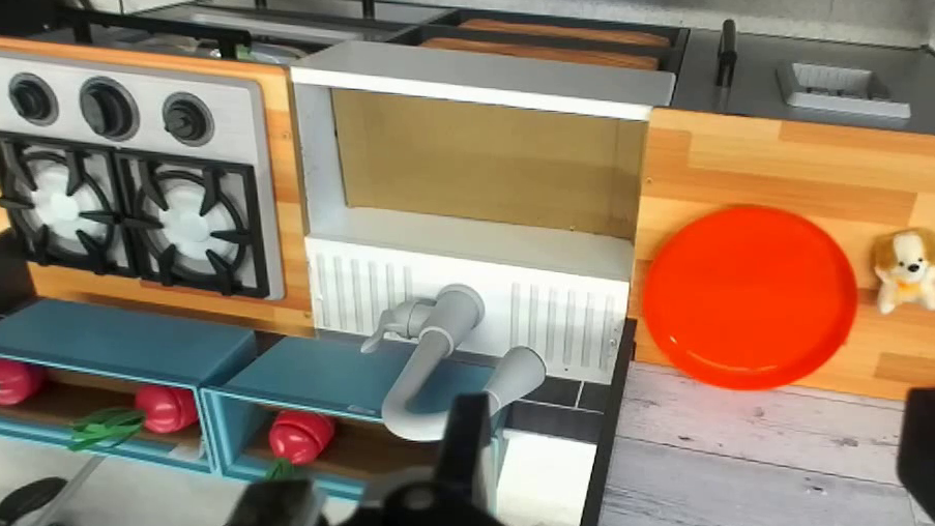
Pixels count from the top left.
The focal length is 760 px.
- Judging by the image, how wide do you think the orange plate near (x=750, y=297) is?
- 191 mm
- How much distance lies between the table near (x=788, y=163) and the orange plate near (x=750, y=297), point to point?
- 126 mm
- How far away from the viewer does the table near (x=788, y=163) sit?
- 628 mm
